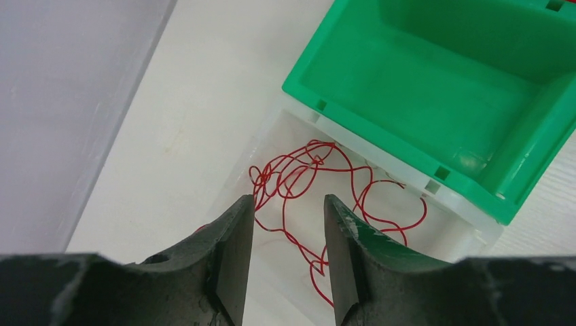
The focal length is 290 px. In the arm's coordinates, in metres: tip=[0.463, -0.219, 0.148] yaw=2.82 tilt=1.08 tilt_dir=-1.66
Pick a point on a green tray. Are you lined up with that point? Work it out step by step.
Green tray: at (441, 76)
Going straight down, the gripper lands at: (345, 203)
Offset right in the image ≈ 0.086 m
Offset up in the image ≈ 0.107 m
Image right, in the arm's axes = (cos(yaw), sin(yaw)) = (cos(2.82), sin(2.82)) = (-0.949, 0.316)
Image up, in the arm's axes = (-sin(yaw), cos(yaw)) = (-0.316, -0.949)
Move = offset right · image right + offset up · image up = 0.086 · (-0.949, 0.316) + 0.107 · (-0.316, -0.949) = (-0.115, -0.074) m
Target = tip + move = (0.463, -0.219) + (-0.115, -0.074) = (0.348, -0.293) m
Length of the move = √((-0.115)² + (-0.074)²) = 0.137 m
Lined up (within 0.02 m)? 0.137 ≥ 0.02, so no
